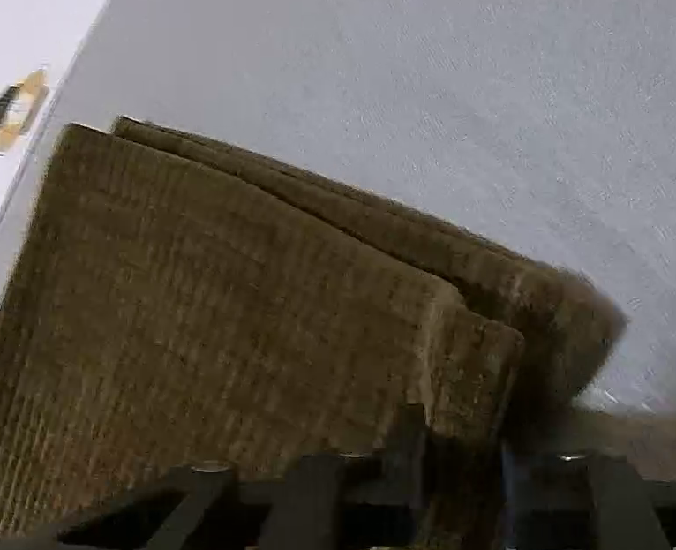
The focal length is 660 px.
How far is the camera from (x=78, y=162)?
0.786ft

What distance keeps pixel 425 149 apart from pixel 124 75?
0.630 feet

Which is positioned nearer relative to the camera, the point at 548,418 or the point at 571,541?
the point at 571,541

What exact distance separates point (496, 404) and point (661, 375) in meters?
0.049

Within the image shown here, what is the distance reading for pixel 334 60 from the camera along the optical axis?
0.806 ft

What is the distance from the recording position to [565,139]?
187mm

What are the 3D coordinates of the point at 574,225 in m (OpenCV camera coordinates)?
(0.066, -0.014, 0.177)

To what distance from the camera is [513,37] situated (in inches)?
8.17

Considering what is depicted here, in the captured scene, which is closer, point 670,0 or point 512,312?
point 512,312

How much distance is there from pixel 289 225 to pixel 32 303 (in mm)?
107

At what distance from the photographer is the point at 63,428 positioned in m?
0.207

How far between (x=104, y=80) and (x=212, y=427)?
233 millimetres

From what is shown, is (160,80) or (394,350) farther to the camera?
(160,80)

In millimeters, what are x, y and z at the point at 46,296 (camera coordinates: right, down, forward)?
(-108, 8, 227)

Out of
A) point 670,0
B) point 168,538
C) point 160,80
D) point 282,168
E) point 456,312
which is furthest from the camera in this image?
point 160,80

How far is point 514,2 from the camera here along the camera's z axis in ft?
0.695

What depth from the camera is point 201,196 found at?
0.725 feet

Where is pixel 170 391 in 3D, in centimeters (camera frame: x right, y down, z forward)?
(-5.0, 3.4, 18.9)

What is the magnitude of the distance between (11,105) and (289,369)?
0.330 m

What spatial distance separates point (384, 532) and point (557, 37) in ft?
0.565

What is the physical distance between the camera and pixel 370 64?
23.5 cm

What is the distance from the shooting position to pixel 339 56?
0.245 meters

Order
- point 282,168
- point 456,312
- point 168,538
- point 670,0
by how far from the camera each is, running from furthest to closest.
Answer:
point 282,168 > point 670,0 > point 456,312 > point 168,538
